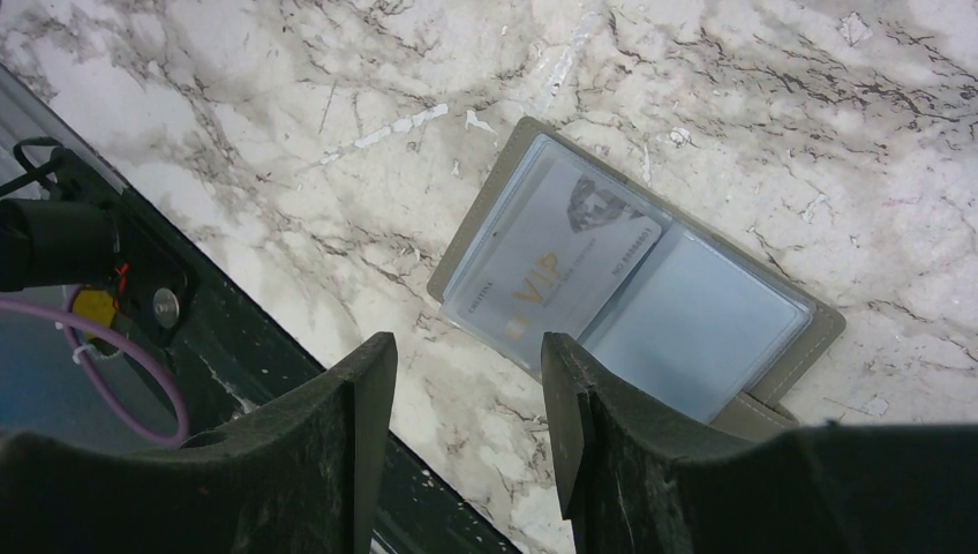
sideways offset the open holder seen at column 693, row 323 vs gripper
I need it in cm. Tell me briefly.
8.7 cm right, more or less.
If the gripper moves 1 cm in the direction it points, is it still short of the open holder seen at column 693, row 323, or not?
Yes
